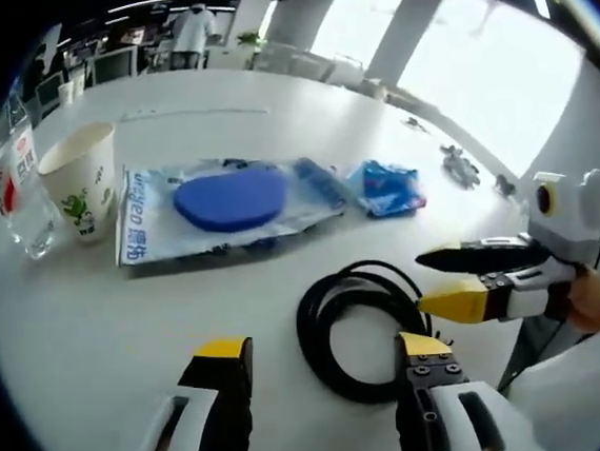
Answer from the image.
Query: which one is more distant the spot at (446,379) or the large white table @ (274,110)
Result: The large white table @ (274,110).
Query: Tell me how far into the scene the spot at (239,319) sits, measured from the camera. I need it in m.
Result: About 0.133 m.
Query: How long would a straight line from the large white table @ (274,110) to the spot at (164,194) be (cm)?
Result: About 34.1 cm.
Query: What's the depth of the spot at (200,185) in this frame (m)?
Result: About 0.193 m.
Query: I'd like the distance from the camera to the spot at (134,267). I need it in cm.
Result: About 13.2 cm.
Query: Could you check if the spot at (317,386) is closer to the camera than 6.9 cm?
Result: Nope.
